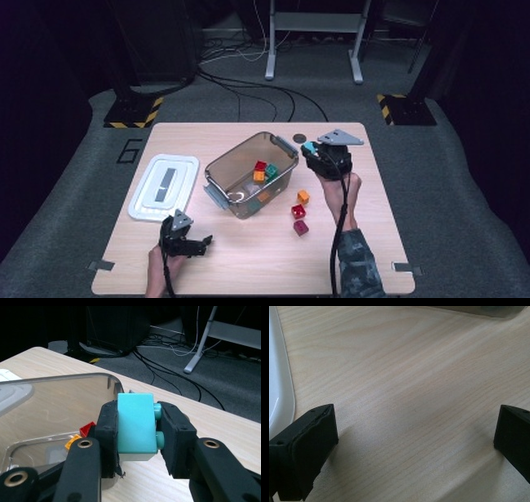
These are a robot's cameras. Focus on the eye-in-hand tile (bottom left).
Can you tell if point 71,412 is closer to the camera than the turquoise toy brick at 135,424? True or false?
False.
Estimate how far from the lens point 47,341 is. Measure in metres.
1.483 metres.
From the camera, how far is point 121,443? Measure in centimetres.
8.6 centimetres.
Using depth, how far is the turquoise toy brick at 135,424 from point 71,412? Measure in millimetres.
263 millimetres.
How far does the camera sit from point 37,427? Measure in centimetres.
32.9 centimetres.
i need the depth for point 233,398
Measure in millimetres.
1527 millimetres.
